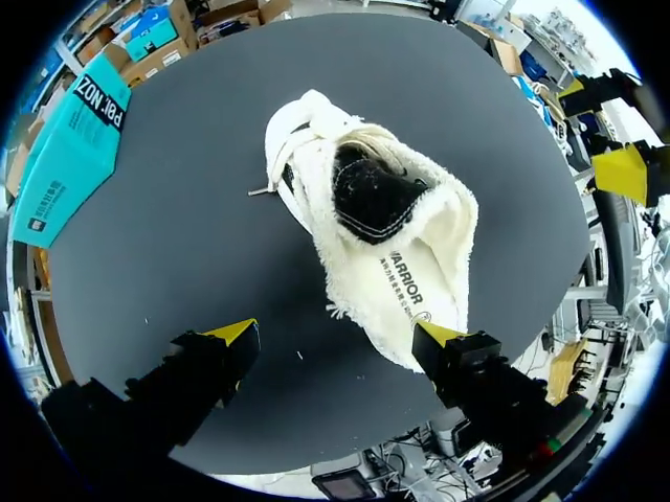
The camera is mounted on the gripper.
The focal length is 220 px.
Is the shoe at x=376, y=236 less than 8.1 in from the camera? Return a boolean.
True

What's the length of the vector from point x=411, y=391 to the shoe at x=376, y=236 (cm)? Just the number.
18.3

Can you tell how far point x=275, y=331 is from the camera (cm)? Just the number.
17.9

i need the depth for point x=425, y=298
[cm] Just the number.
15.7

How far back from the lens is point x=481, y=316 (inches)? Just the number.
7.7

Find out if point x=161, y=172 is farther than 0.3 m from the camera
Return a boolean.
False

